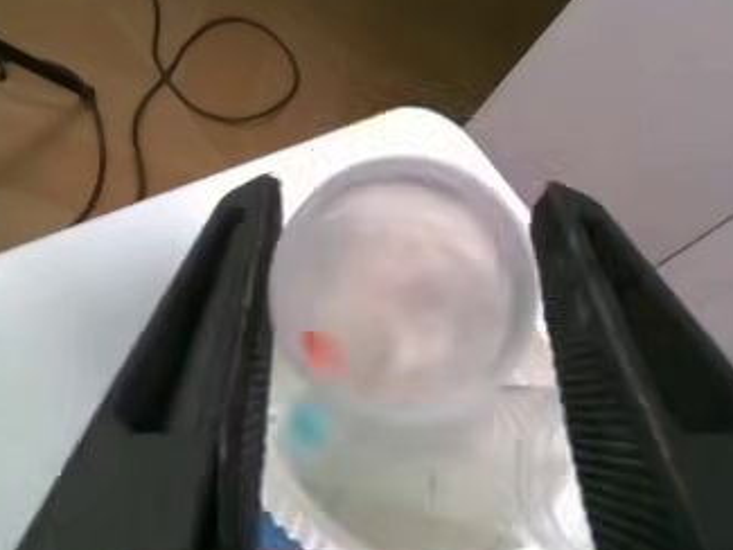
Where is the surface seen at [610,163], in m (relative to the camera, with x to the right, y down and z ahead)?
(0.348, -0.161, 1.050)

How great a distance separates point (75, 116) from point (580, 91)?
2.494ft

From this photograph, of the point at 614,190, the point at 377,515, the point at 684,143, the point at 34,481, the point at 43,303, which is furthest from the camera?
the point at 614,190

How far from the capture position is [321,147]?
0.290 m

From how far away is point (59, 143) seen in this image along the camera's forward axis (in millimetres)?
1082

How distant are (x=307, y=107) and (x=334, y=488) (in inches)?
50.73

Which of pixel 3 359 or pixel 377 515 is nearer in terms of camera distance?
pixel 377 515

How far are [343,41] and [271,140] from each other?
346 millimetres

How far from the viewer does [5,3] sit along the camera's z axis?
3.926 ft

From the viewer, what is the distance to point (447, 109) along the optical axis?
59.94 inches

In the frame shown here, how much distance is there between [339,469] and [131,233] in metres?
0.137

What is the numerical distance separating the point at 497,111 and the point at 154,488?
3.269ft

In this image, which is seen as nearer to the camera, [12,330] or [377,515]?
[377,515]

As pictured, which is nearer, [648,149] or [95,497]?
[95,497]

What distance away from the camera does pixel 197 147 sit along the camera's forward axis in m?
1.212

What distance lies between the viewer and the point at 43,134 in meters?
1.079

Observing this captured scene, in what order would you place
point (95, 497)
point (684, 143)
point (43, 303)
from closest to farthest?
1. point (95, 497)
2. point (43, 303)
3. point (684, 143)

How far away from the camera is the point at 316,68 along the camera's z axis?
1.420m

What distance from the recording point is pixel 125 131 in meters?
1.168

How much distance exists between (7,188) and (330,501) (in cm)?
103.0

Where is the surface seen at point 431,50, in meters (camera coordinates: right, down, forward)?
(0.144, -0.498, 1.595)

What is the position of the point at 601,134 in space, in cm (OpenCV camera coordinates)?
(32.4, -19.7, 101.3)

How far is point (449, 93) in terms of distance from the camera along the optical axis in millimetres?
1551
